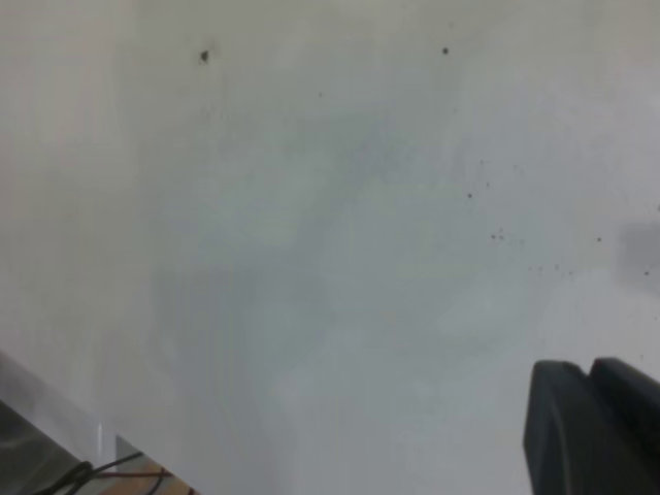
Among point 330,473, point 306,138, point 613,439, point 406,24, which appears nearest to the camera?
point 613,439

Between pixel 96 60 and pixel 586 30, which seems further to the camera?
pixel 96 60

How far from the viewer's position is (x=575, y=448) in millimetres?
90

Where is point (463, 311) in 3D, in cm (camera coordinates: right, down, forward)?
(5.1, 2.2, 23.0)

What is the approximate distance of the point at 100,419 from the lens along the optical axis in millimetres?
392

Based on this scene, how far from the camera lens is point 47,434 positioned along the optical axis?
43.6cm

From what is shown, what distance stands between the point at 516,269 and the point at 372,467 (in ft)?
0.378

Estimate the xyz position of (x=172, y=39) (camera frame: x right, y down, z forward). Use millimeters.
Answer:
(-66, -93, 275)

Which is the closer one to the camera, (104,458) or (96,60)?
(96,60)

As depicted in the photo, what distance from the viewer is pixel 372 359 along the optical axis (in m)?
0.259

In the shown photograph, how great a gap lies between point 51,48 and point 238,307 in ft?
0.547

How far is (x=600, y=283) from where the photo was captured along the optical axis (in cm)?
20.0

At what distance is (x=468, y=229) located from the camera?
0.220 m

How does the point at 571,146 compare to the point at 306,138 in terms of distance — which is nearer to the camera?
the point at 571,146

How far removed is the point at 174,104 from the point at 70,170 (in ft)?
0.305

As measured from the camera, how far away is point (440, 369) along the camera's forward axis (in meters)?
0.242

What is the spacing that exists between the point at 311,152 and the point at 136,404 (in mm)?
201

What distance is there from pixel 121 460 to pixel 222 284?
0.166 meters

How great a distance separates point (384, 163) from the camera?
0.763 ft

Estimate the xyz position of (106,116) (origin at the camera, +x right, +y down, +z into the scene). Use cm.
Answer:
(-10.8, -6.8, 31.4)

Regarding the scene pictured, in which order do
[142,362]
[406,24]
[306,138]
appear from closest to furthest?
[406,24], [306,138], [142,362]

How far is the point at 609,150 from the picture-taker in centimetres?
18.9

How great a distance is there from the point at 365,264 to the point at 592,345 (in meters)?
0.087
